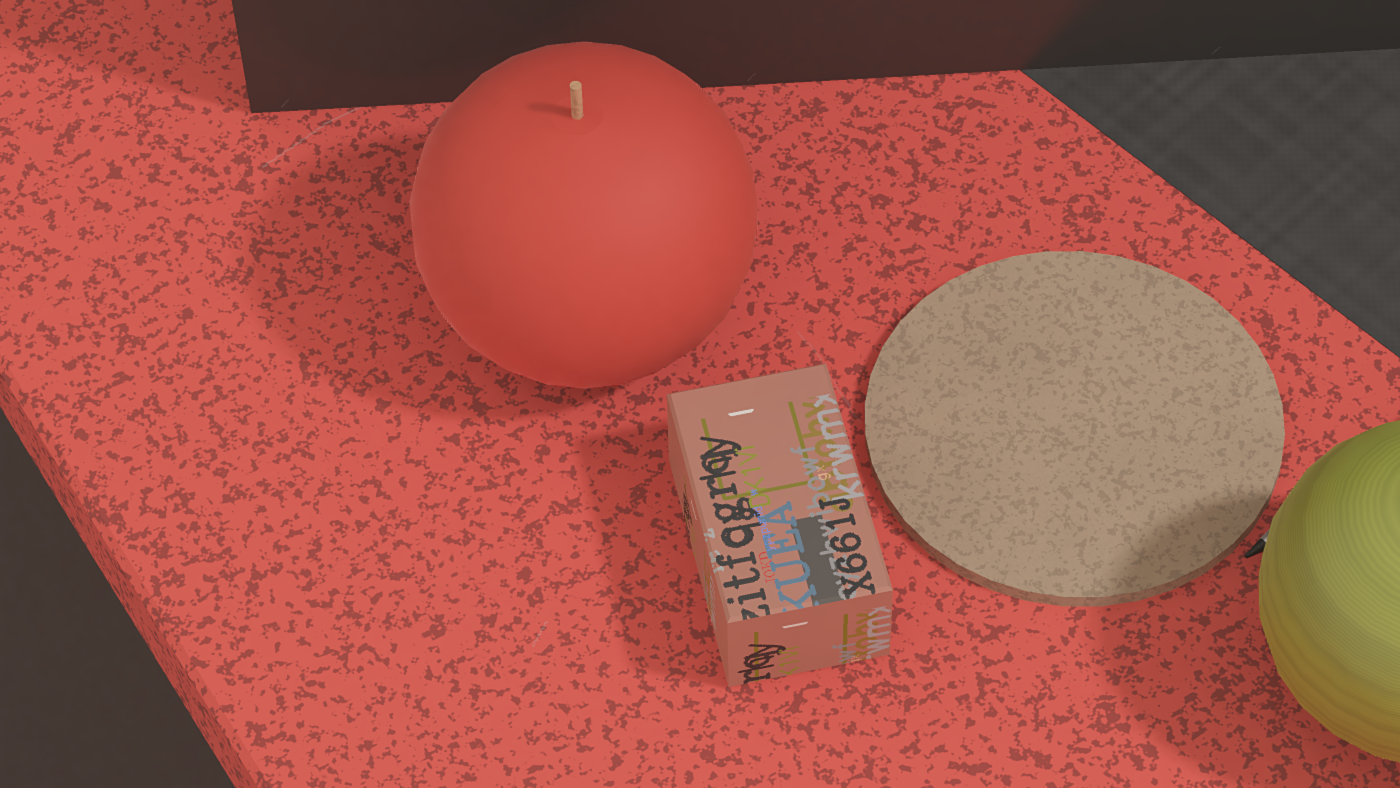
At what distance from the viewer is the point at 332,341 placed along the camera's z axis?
3.009ft

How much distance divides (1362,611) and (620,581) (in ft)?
0.552

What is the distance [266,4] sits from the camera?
3.027ft

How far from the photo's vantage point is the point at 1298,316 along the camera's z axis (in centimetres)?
91.7

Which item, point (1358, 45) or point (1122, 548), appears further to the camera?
point (1358, 45)

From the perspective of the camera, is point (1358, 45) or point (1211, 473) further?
point (1358, 45)

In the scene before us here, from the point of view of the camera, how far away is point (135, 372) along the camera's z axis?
913 millimetres

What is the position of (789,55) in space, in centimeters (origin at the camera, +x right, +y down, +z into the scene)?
(2.1, -8.0, 94.9)

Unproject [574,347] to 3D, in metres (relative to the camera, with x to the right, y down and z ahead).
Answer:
(-0.027, -0.010, 0.867)

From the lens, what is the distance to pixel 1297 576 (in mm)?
817

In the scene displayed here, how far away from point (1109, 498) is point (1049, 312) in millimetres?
52

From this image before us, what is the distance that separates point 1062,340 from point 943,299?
29 mm

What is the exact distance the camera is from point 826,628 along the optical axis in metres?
0.851

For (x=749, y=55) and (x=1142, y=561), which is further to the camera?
(x=749, y=55)

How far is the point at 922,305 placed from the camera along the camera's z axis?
0.915 meters

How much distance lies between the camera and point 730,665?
855 mm

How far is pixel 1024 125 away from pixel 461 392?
0.152 m
